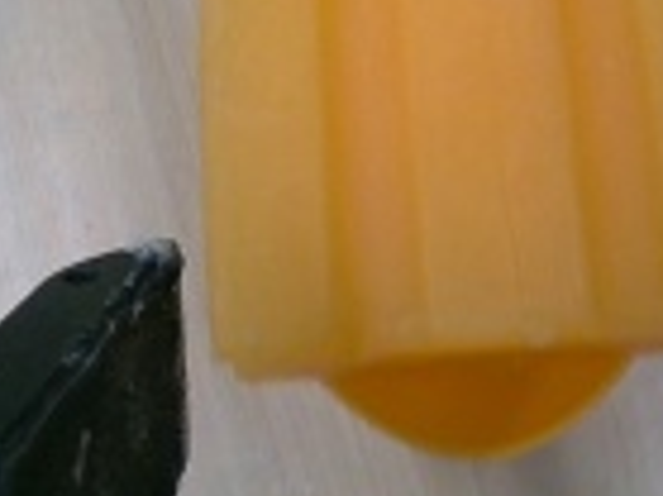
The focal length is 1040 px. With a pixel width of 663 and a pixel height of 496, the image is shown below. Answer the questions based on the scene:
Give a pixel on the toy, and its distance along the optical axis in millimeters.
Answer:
(479, 16), 130 millimeters

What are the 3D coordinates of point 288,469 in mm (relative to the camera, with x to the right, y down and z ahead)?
(-8, 43, 203)

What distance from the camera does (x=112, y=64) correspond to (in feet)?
0.741

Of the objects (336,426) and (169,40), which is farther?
(169,40)

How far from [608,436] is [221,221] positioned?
10.7 cm

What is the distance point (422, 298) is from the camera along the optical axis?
0.123 metres

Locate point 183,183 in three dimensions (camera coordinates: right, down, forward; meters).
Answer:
(-0.030, -0.013, 0.218)

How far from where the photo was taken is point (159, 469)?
0.093 m

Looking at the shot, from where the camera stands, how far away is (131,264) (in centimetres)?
9.3

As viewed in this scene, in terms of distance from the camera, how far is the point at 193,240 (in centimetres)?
21.5

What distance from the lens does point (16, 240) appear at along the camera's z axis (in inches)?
8.57

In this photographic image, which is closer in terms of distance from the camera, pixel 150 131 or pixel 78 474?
pixel 78 474

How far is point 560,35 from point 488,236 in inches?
1.11

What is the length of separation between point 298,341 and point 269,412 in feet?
0.277

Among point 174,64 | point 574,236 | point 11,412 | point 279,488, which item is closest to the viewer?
point 11,412

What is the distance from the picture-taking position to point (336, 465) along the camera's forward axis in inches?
7.97

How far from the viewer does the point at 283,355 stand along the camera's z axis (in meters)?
0.125

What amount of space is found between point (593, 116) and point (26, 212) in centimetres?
13.2
